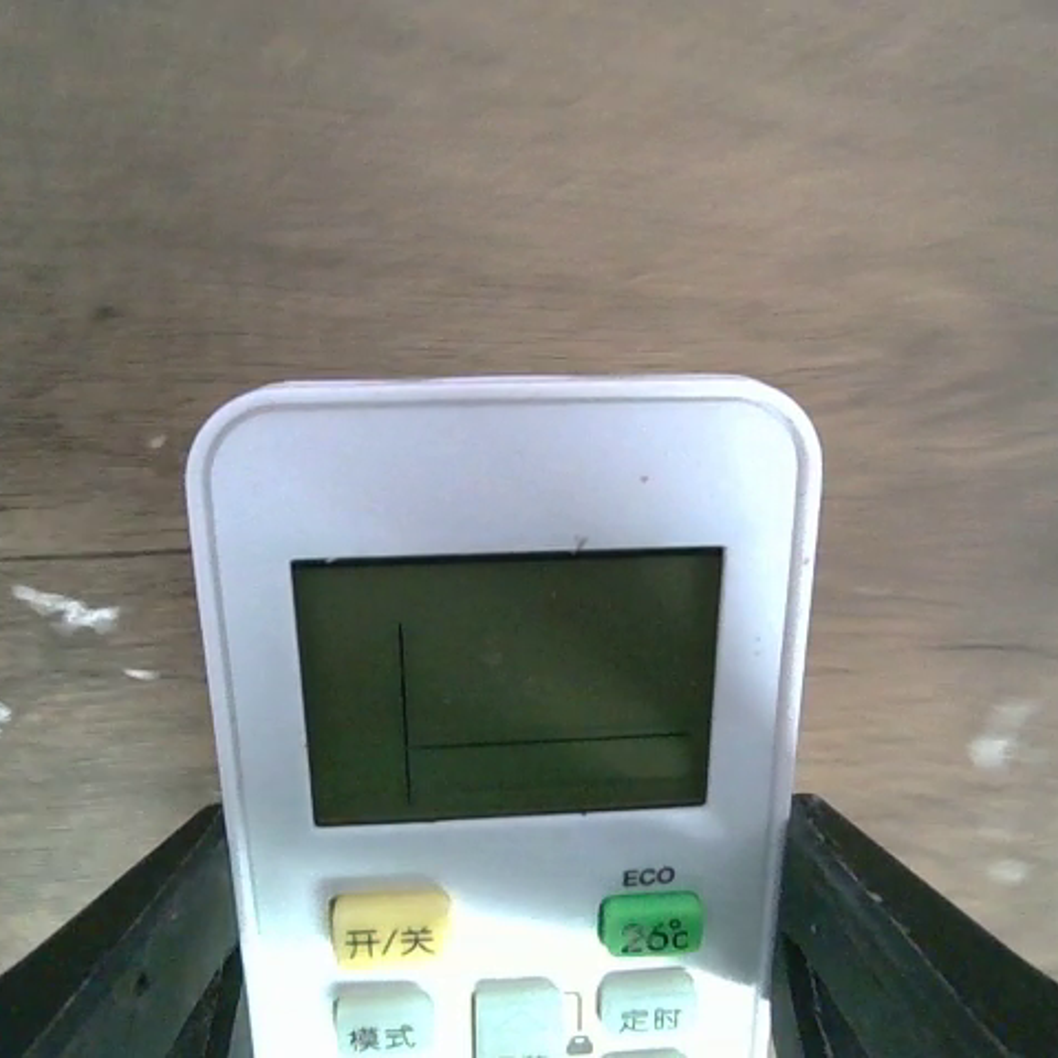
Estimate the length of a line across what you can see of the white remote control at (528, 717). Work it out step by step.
Actual size ≈ 5.1 cm
Edges: (214, 717), (796, 717)
Apparent size = 796 − 214 = 582 px
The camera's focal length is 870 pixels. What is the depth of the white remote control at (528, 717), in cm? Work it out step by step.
Distance = focal length × actual size ÷ apparent size = 870 × 5.1 ÷ 582 = 7.6 cm
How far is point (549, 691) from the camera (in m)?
0.075
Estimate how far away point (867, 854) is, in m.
0.075
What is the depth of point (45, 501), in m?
0.129
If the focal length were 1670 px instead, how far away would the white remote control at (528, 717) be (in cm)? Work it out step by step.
Distance = focal length × actual size ÷ apparent size = 1670 × 5.1 ÷ 582 = 14.6 cm
